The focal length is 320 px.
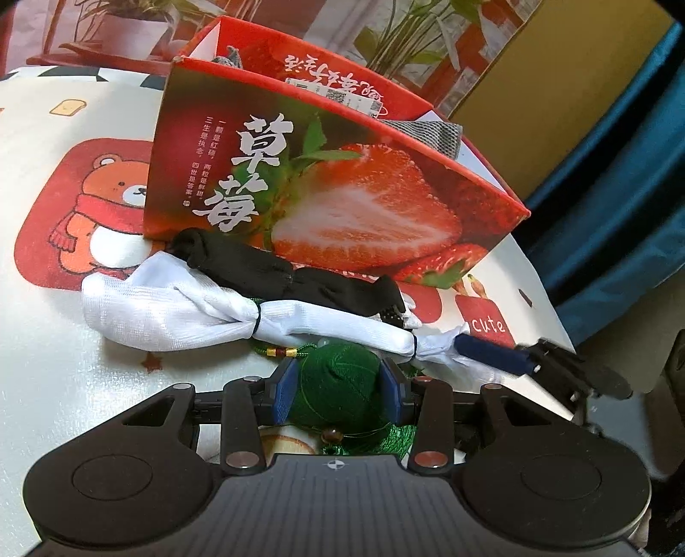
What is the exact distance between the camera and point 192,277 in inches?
5.97

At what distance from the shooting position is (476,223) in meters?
0.241

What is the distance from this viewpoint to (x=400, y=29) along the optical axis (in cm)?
45.1

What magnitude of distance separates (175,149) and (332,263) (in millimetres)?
144

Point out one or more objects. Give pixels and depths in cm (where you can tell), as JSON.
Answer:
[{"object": "red strawberry box", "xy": [343, 193], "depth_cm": 19.2}, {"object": "black sock", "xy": [278, 270], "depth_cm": 19.1}, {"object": "green yarn ball", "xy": [338, 386], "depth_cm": 13.5}, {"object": "blue curtain", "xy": [621, 193]}, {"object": "tablecloth", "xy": [64, 193]}, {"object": "white cloth", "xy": [184, 309], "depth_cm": 13.7}]

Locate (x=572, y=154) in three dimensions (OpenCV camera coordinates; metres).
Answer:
(0.547, -0.315, 0.548)

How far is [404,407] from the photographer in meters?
0.094

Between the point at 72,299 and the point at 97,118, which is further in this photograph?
the point at 97,118

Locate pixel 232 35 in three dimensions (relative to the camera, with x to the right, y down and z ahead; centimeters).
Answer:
(-10.9, -26.0, 23.6)

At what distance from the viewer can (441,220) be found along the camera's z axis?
231 mm

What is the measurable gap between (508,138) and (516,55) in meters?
0.213

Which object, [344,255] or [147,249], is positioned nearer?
[147,249]

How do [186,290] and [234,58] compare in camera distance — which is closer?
[186,290]

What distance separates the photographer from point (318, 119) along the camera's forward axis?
5.80 inches

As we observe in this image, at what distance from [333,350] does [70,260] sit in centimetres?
17.0

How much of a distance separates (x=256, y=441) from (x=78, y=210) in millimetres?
212

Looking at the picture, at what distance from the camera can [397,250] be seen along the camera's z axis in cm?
25.2

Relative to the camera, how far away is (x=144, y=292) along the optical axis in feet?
0.405
